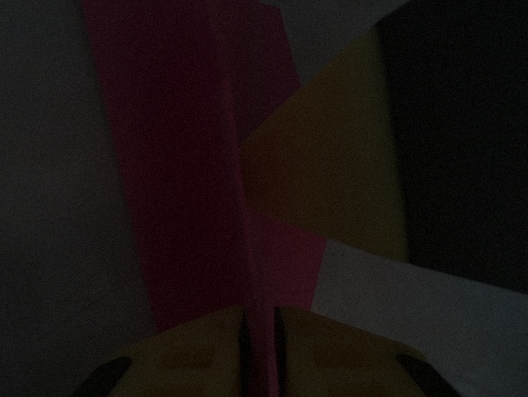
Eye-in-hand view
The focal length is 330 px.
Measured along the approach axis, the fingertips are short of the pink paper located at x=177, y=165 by 22 mm.
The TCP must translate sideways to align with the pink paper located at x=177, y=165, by 25 mm left.
